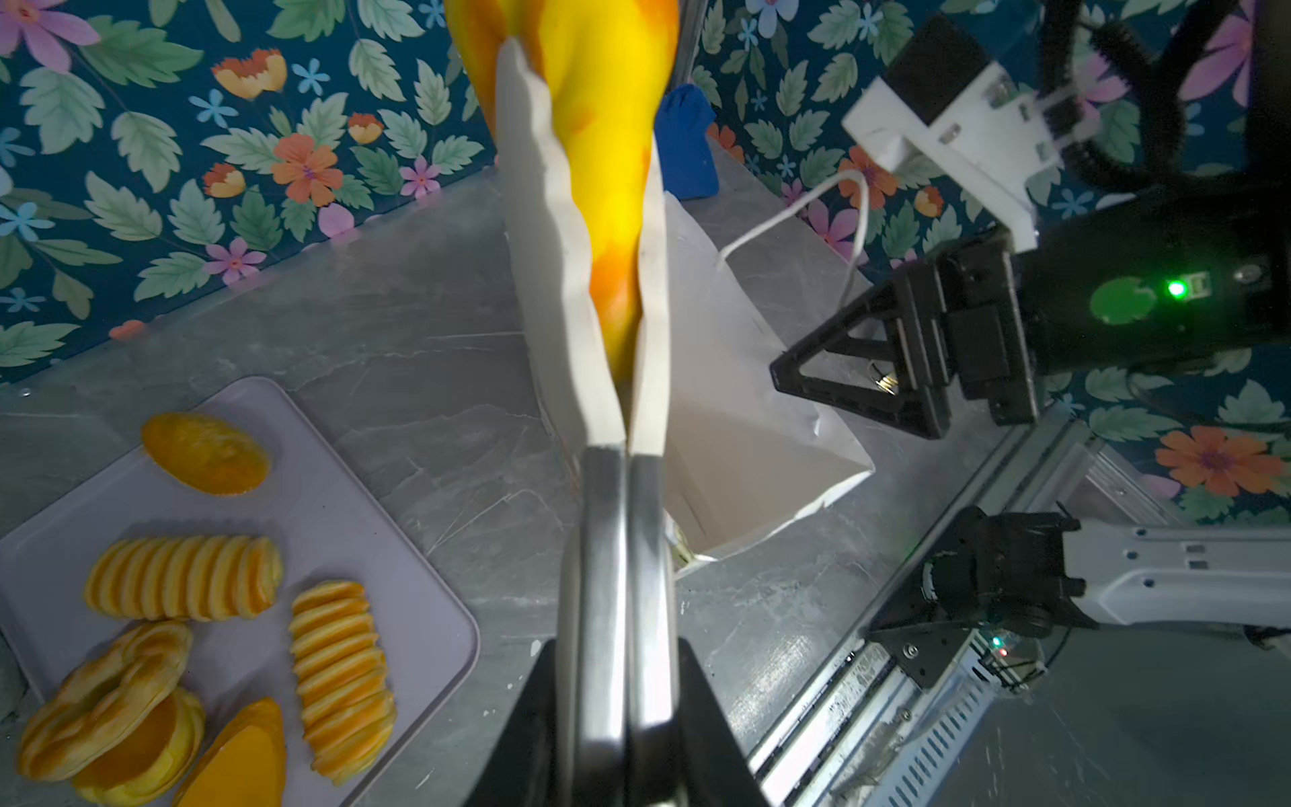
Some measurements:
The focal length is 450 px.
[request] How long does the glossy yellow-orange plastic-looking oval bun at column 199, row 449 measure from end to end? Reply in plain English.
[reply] It measures roughly 115 mm.
